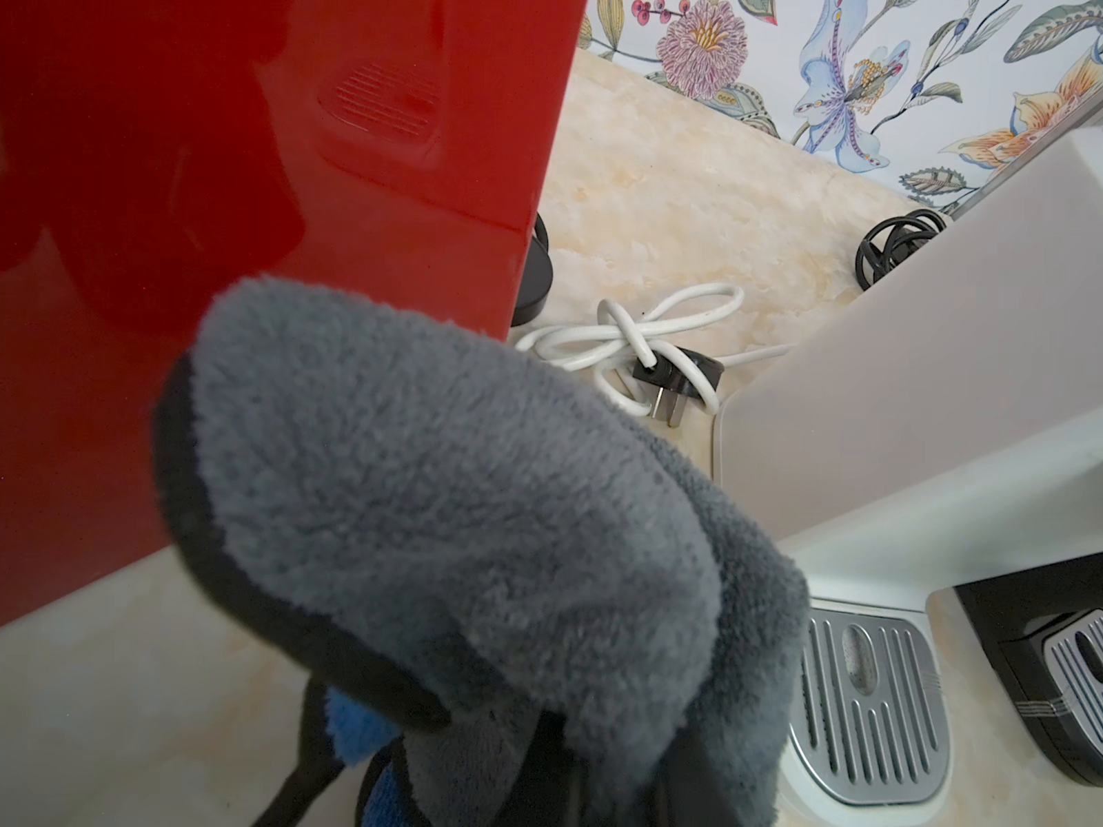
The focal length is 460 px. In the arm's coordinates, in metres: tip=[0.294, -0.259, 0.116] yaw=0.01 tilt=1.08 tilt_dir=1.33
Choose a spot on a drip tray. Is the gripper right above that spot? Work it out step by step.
Drip tray: at (868, 725)
Going straight down, the gripper lands at: (501, 685)
Offset right in the image ≈ 0.158 m
Offset up in the image ≈ -0.014 m
Image right, in the arm's axes = (cos(yaw), sin(yaw)) = (cos(0.01), sin(0.01)) = (1.000, 0.010)
Image up, in the arm's axes = (-sin(yaw), cos(yaw)) = (-0.010, 1.000)
Move = offset right * image right + offset up * image up = 0.158 * (1.000, 0.010) + (-0.014) * (-0.010, 1.000) = (0.158, -0.012) m
Target = tip + move = (0.294, -0.259) + (0.158, -0.012) = (0.452, -0.271) m
Length of the move = sqrt(0.158^2 + (-0.012)^2) = 0.158 m
Lined up (within 0.02 m)? 0.158 >= 0.02, so no
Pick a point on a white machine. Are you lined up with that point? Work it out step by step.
White machine: at (1034, 409)
Going straight down, the gripper lands at: (501, 685)
Offset right in the image ≈ 0.111 m
Offset up in the image ≈ 0.061 m
Image right, in the arm's axes = (cos(yaw), sin(yaw)) = (cos(0.01), sin(0.01)) = (1.000, 0.010)
Image up, in the arm's axes = (-sin(yaw), cos(yaw)) = (-0.010, 1.000)
Move = offset right * image right + offset up * image up = 0.111 * (1.000, 0.010) + 0.061 * (-0.010, 1.000) = (0.110, 0.062) m
Target = tip + move = (0.294, -0.259) + (0.110, 0.062) = (0.404, -0.197) m
Length of the move = sqrt(0.110^2 + 0.062^2) = 0.126 m
Lined up (within 0.02 m)? 0.126 >= 0.02, so no
